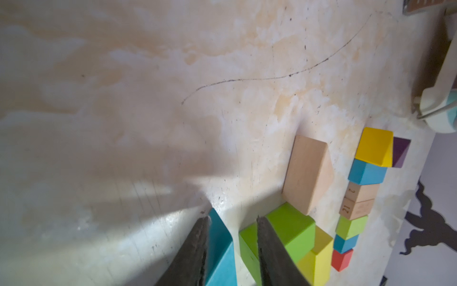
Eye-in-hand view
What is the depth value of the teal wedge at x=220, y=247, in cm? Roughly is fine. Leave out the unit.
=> 9
